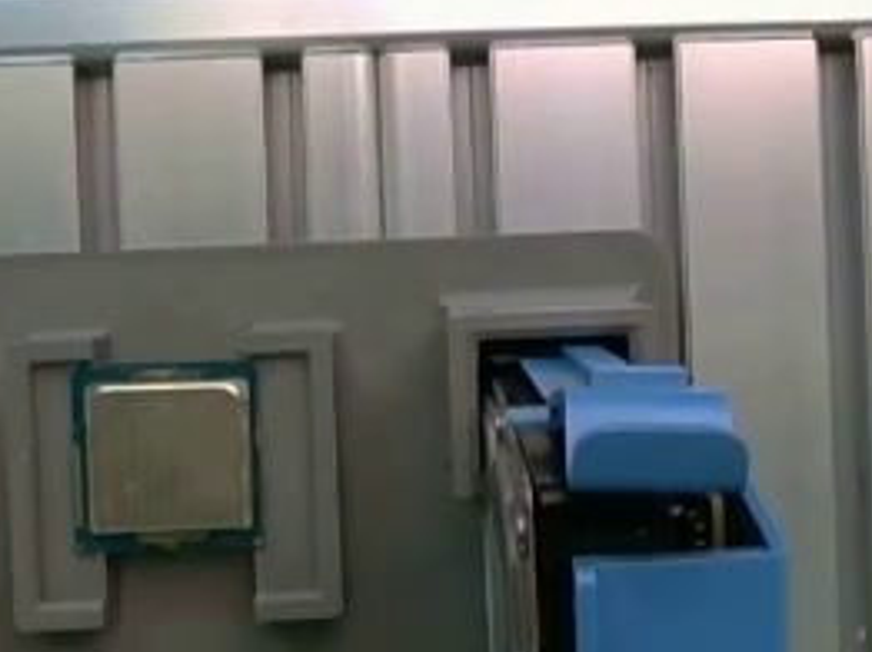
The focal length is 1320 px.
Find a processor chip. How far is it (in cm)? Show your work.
Location: (164, 434)
Edge pixels: (164, 367), (164, 547)
Span in pixels = 547 - 367 = 180 px
Real span: about 3.5 cm
Depth = focal length * real span / span in pixels = 1320 * 3.5 / 180 = 25.7 cm
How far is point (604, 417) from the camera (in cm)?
12.4
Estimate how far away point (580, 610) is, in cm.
12.3
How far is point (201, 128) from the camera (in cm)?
27.5
